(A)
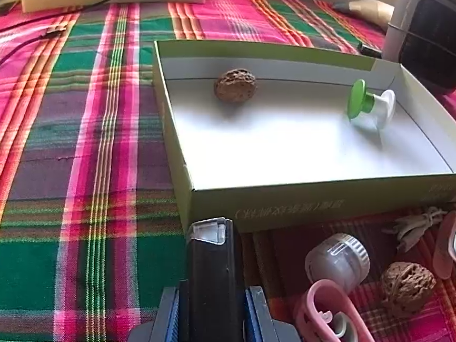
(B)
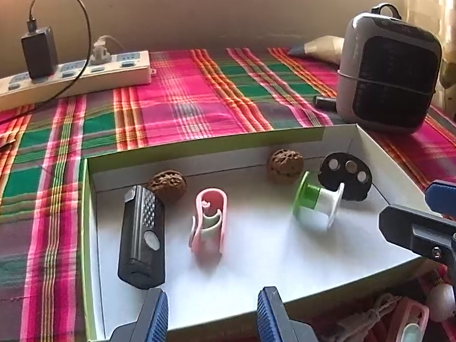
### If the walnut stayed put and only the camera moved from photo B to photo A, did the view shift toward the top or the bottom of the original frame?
the bottom

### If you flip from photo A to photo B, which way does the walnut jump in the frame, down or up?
down

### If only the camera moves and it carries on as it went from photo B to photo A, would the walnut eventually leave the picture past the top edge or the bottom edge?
the top edge

